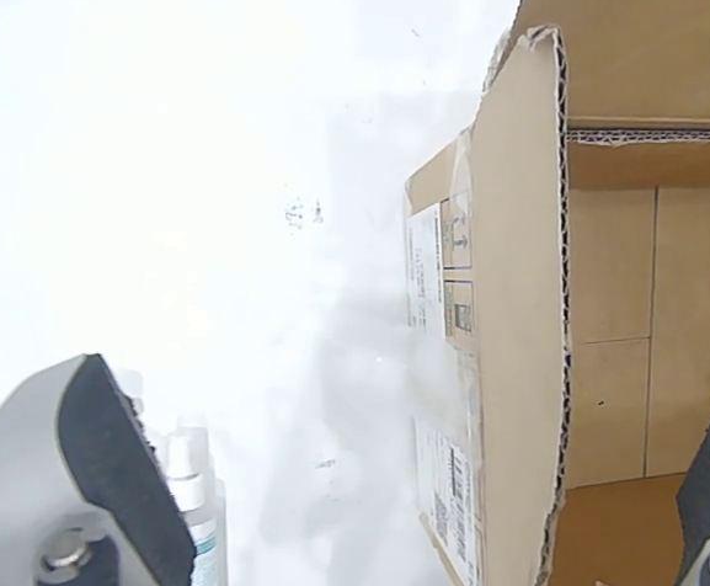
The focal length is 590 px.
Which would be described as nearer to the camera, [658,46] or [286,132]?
[658,46]

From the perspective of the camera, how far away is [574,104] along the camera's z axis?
0.814 feet

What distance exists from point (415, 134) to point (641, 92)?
6.82 inches

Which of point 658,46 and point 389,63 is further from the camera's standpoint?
point 389,63

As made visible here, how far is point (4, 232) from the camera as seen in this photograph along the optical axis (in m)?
0.37

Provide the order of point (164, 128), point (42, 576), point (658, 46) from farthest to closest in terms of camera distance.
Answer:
point (164, 128) → point (658, 46) → point (42, 576)

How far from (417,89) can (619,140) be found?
0.523 ft

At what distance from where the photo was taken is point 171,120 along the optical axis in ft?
1.25

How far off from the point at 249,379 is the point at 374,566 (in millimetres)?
164

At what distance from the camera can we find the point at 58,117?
14.74 inches

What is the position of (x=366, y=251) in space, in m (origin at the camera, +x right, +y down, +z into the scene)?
(0.008, -0.027, 0.398)

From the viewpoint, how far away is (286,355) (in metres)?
0.40

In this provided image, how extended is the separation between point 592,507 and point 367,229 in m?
0.25

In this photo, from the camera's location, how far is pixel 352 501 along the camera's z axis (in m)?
0.40

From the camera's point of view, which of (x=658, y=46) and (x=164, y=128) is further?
(x=164, y=128)

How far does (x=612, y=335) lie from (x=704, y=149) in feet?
0.56

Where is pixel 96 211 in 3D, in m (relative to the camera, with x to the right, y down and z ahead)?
(-0.155, -0.048, 0.379)

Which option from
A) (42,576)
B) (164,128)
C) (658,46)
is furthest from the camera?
(164,128)

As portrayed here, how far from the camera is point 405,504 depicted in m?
0.41

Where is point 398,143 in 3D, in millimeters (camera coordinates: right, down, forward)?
(29, -97, 398)

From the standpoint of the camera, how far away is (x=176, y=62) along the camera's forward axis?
381 millimetres

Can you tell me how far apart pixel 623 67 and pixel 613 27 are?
0.02m

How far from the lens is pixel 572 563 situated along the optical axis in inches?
12.31
